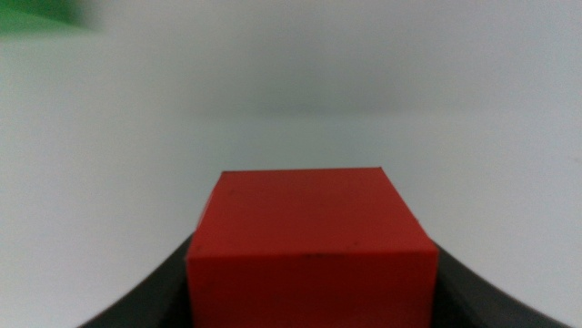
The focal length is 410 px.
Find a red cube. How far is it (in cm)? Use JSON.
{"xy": [314, 253], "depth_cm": 9.0}
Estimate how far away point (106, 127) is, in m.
0.20
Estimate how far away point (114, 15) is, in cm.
18.9
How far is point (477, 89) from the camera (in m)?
0.20
